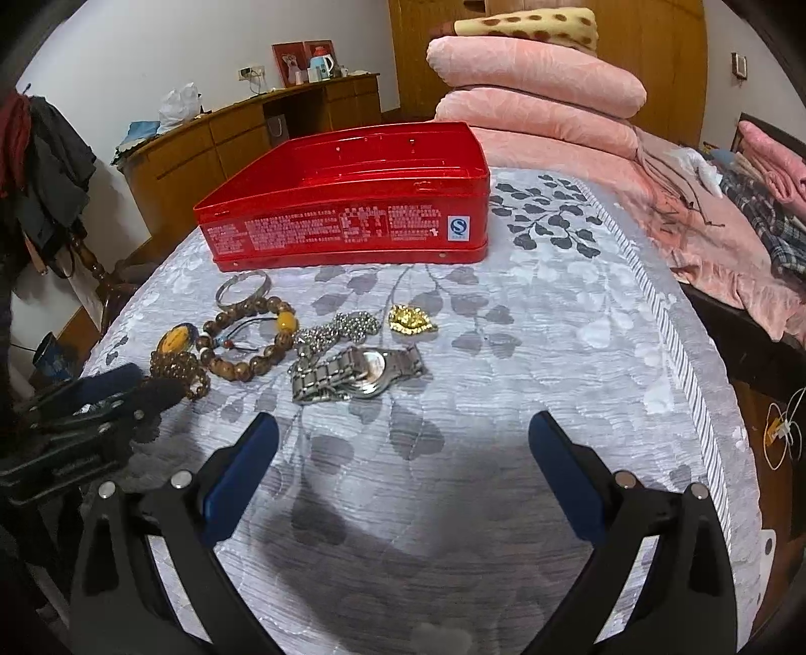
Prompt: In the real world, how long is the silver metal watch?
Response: 7.2 centimeters

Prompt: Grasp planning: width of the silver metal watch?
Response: 2.6 centimeters

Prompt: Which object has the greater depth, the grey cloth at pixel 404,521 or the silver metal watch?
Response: the silver metal watch

